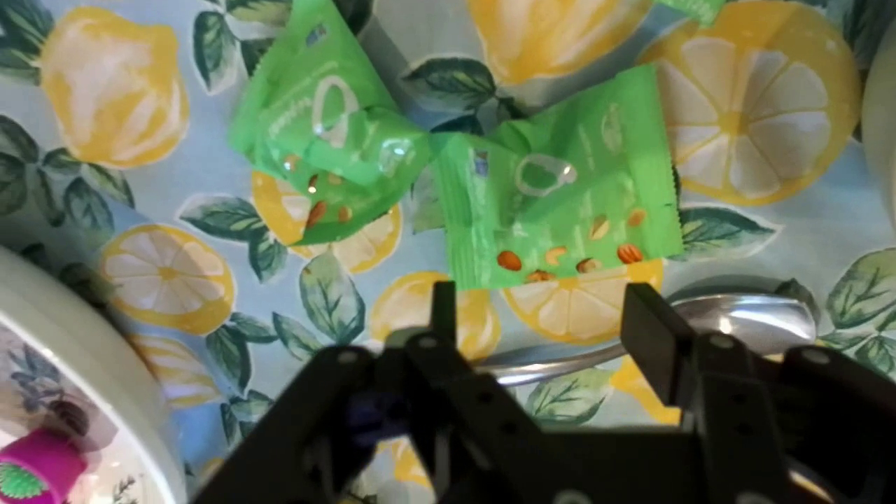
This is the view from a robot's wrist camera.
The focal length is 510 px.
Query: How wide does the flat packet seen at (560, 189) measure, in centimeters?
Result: 9.0
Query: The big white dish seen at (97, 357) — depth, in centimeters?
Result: 25.2
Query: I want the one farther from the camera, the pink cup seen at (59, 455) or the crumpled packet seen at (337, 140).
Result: pink cup
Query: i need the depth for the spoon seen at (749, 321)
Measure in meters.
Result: 0.222
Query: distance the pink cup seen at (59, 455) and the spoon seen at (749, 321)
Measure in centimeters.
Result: 44.1
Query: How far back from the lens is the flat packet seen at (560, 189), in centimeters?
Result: 19.7
